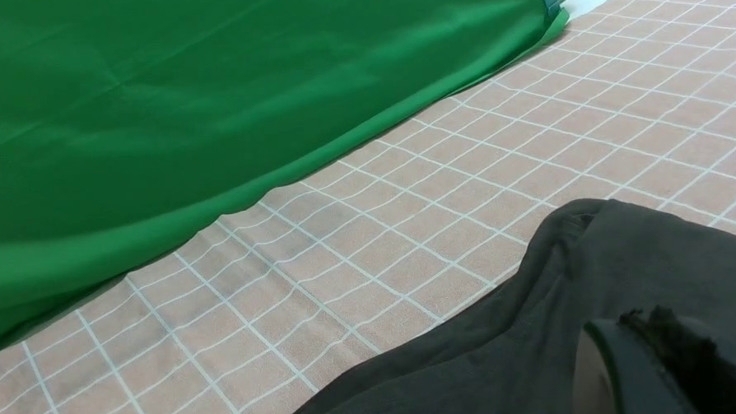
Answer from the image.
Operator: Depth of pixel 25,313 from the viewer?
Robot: 633 millimetres
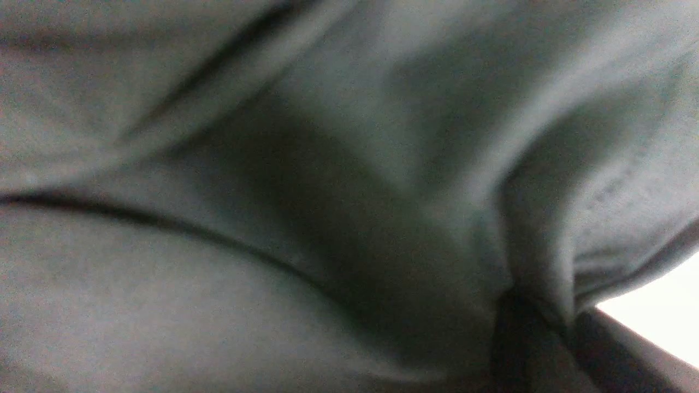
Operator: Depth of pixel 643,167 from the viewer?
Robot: 123 millimetres
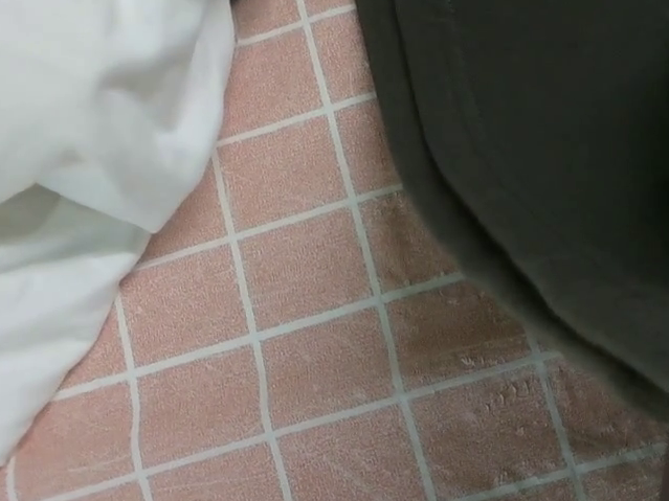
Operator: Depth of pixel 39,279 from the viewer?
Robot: 348 millimetres
